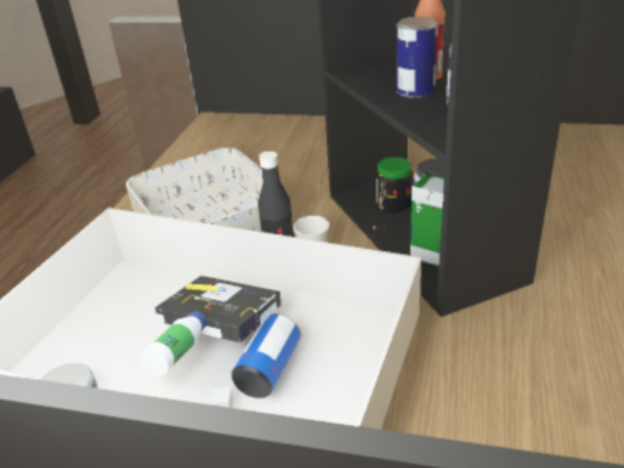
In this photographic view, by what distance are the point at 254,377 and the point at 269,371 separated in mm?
24

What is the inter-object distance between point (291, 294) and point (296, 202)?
0.320 meters

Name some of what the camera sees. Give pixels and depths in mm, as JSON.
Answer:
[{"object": "can", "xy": [415, 56], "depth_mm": 1007}, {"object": "bottle", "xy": [173, 344], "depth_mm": 838}, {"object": "box", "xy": [222, 308], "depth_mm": 943}]

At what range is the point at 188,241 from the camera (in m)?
1.131

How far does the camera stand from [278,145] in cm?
161.3

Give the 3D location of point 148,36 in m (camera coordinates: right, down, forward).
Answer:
(-0.704, -0.848, 2.618)

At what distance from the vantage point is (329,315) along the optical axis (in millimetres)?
1047

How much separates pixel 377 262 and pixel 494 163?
9.58 inches

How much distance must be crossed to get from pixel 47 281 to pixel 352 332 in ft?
1.711

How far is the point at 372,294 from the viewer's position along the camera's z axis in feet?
3.422

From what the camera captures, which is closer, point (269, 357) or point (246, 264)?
point (269, 357)

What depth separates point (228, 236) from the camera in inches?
42.87

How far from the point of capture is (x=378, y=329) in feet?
3.315

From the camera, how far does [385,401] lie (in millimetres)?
856

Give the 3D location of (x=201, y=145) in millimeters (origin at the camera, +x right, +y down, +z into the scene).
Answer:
(-299, -239, 1645)

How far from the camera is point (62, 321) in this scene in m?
1.083

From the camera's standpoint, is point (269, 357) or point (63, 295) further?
point (63, 295)
